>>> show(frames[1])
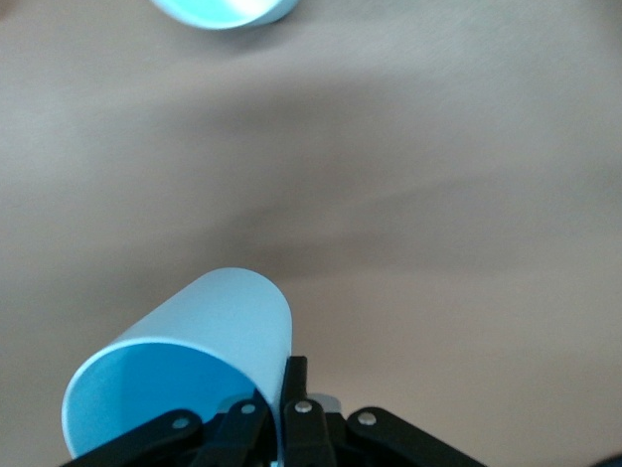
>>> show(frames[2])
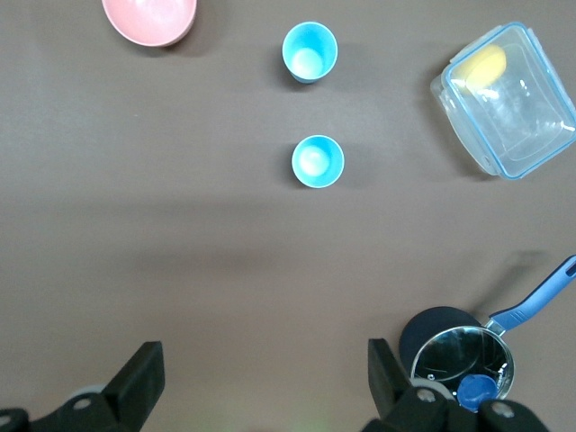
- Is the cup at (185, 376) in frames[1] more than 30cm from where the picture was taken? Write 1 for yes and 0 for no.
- 0
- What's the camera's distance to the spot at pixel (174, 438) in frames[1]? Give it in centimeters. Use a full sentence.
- The spot at pixel (174, 438) in frames[1] lies at roughly 10.2cm from the camera.
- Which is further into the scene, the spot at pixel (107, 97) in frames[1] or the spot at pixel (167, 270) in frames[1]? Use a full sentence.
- Depth comparison of the spot at pixel (107, 97) in frames[1] and the spot at pixel (167, 270) in frames[1]: the farther is the spot at pixel (167, 270) in frames[1].
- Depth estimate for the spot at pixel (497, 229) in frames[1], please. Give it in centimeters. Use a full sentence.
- The spot at pixel (497, 229) in frames[1] is at a depth of 27.2cm.
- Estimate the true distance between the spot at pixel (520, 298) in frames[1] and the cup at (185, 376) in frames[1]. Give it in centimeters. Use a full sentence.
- The real-world distance between the spot at pixel (520, 298) in frames[1] and the cup at (185, 376) in frames[1] is approximately 24.5cm.
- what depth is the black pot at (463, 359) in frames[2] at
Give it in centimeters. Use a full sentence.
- The black pot at (463, 359) in frames[2] sits 58.3cm from the camera.
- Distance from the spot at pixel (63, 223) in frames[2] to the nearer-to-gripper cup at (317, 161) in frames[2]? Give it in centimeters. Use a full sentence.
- The nearer-to-gripper cup at (317, 161) in frames[2] and the spot at pixel (63, 223) in frames[2] are 46.1cm apart.
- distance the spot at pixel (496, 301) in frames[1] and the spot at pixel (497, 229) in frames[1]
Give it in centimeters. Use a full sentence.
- In the real scene, the spot at pixel (496, 301) in frames[1] and the spot at pixel (497, 229) in frames[1] are separated by 6.1cm, point to point.
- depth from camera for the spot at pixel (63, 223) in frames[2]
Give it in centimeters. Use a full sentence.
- The picture puts the spot at pixel (63, 223) in frames[2] at a depth of 61.4cm.
